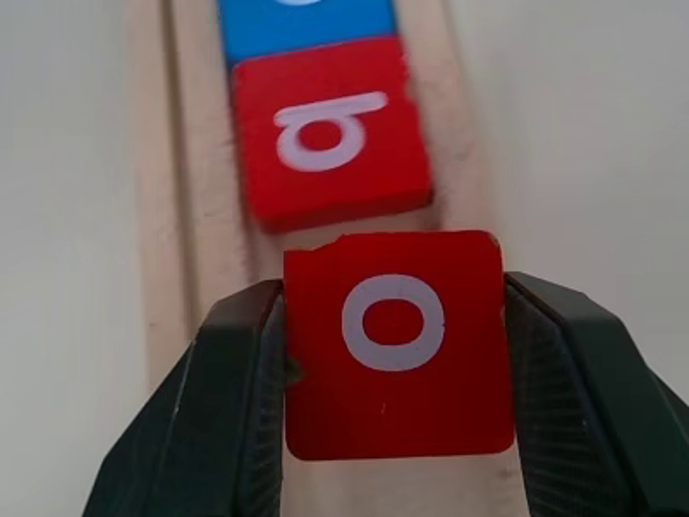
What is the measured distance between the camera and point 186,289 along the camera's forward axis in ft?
0.408

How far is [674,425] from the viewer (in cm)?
6.4

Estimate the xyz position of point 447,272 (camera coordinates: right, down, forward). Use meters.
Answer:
(0.015, 0.002, 0.098)

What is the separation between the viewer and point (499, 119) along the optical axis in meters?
0.126

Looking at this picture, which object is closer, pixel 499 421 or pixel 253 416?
pixel 253 416

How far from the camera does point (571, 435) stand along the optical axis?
0.069m

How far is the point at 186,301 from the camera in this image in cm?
12.4

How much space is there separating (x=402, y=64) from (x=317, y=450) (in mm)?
70

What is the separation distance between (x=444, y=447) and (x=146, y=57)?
0.097 metres

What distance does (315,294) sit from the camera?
0.324ft

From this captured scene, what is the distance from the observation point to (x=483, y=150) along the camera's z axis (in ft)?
0.405

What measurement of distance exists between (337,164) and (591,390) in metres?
0.066

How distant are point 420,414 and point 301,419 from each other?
0.055 ft

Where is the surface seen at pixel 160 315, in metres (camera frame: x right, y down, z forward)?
(-0.033, 0.010, 0.123)

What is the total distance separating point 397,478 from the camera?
0.363 feet

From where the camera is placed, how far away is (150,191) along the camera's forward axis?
130 millimetres

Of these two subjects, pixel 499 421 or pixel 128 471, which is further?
pixel 499 421

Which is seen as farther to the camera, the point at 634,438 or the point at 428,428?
the point at 428,428

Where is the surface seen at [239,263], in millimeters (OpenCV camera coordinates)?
(-19, 1, 124)

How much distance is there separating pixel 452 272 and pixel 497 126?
0.131ft
